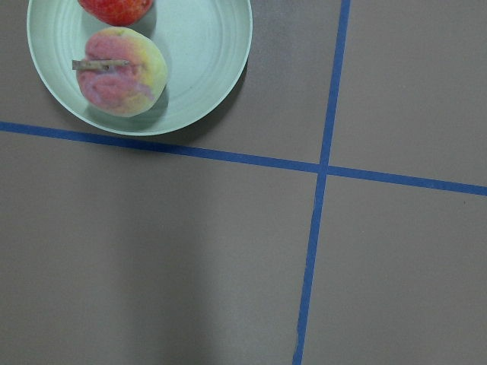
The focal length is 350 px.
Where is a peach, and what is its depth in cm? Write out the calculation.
Position in the image: (120, 89)
Opposite edges: (102, 110), (140, 34)
Size in pixels = √((140 − 102)² + (110 − 34)²) = 85 px
True size ≈ 7.8 cm
Distance = focal length × true size / size in pixels = 350 × 7.8 / 85 = 32.1 cm
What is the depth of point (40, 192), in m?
0.38
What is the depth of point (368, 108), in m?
0.40
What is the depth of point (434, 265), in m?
0.40
